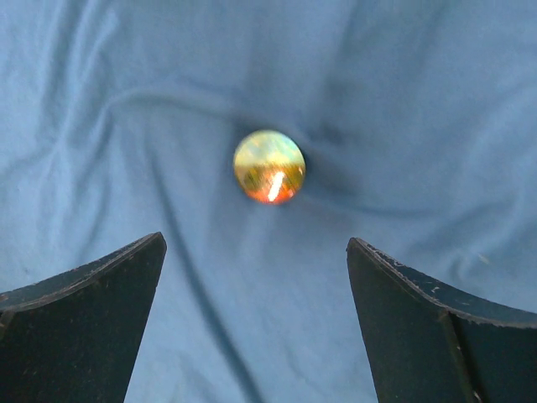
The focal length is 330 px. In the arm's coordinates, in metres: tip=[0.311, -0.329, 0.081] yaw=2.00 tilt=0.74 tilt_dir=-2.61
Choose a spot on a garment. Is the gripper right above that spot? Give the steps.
Garment: pixel (405, 98)
Where the gripper would land: (268, 217)
Gap right in the picture ≈ 0.079 m
Gap up in the picture ≈ 0.073 m
Picture right, in the arm's axes = (cos(yaw), sin(yaw)) = (cos(2.00), sin(2.00)) = (-0.416, 0.909)
Picture up, in the arm's axes = (-sin(yaw), cos(yaw)) = (-0.909, -0.416)
Move = gap right × picture right + gap up × picture up = 0.079 × (-0.416, 0.909) + 0.073 × (-0.909, -0.416) = (-0.099, 0.041) m
New position = tip + move = (0.311, -0.329) + (-0.099, 0.041) = (0.212, -0.288) m
Length of the move = √((-0.099)² + 0.041²) = 0.107 m
Lined up (within 0.02 m)? 0.107 ≥ 0.02, so no
